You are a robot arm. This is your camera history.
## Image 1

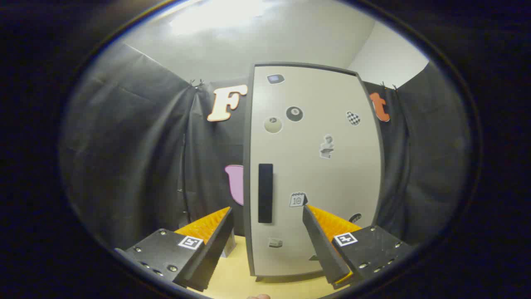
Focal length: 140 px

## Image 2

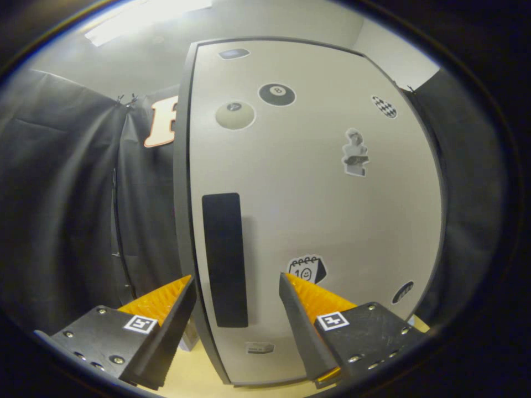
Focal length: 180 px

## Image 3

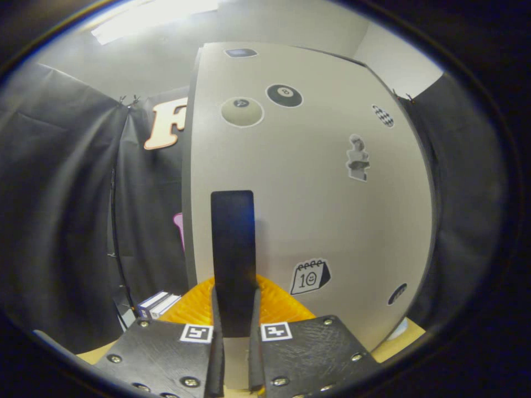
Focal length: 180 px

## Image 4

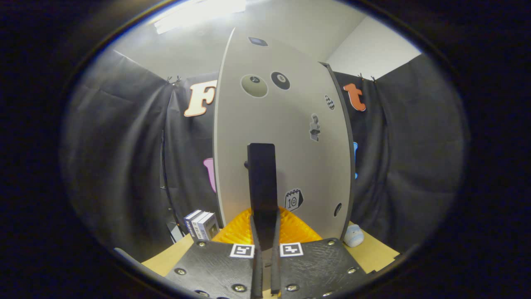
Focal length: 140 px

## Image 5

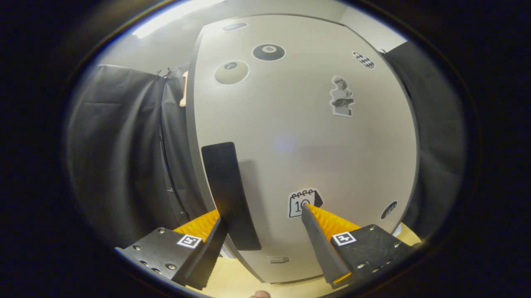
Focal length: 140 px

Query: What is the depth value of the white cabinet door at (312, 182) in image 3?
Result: 177 millimeters from the camera.
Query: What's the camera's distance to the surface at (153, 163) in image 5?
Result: 549 millimeters.
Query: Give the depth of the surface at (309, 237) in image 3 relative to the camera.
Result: 169 millimeters from the camera.
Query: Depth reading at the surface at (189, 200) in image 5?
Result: Approximately 662 millimeters.
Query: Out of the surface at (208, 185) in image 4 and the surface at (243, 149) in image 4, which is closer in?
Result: The surface at (243, 149) in image 4 is closer to the camera.
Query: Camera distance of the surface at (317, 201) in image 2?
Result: Looks like 179 millimeters.
